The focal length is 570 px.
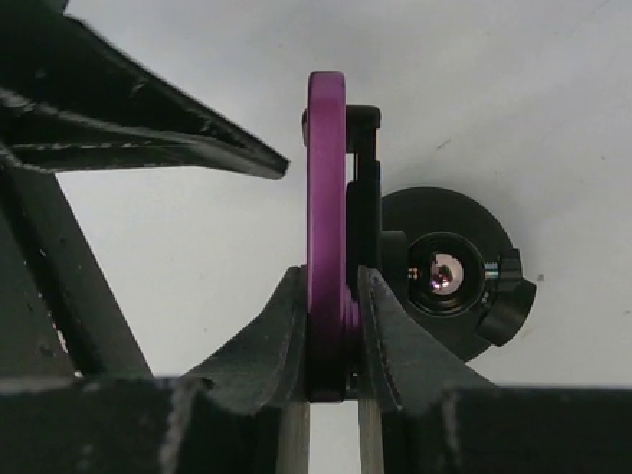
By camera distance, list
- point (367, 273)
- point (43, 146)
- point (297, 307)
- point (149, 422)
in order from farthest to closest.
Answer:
point (43, 146) → point (367, 273) → point (297, 307) → point (149, 422)

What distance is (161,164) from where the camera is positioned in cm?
17.6

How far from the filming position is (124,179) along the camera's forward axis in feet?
1.25

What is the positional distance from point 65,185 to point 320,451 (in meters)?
0.24

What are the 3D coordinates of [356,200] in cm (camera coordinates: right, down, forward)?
(1.2, -1.0, 16.2)

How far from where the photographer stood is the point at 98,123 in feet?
0.44

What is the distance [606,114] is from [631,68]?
0.04 metres

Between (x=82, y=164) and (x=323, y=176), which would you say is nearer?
(x=323, y=176)

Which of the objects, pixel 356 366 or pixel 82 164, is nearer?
pixel 356 366

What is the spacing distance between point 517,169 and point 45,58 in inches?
11.88

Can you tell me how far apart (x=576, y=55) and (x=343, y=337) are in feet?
1.05

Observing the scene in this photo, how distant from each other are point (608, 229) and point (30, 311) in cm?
37.5

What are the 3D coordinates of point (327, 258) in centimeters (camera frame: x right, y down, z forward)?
(0.2, 0.4, 11.4)

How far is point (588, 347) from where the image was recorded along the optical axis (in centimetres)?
34.4

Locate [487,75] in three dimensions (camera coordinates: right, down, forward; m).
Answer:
(0.112, -0.105, 0.359)

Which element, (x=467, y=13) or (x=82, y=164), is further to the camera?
(x=467, y=13)

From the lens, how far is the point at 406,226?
1.142 ft

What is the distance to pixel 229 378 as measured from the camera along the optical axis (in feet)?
0.26

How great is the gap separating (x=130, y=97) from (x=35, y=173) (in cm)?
29.5

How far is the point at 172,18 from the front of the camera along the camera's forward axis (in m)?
0.38

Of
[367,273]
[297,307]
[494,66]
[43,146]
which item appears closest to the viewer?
[297,307]

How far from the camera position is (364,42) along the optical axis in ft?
1.21

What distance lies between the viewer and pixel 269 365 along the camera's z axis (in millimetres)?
84
